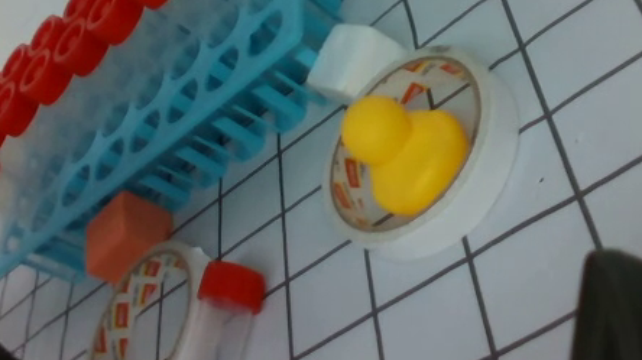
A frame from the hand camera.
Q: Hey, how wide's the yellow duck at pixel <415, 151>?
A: approximately 4.6 centimetres
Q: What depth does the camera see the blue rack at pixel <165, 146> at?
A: approximately 45.2 centimetres
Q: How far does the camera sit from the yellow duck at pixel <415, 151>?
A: approximately 34.3 centimetres
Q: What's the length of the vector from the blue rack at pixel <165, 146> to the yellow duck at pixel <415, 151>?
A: approximately 15.7 centimetres
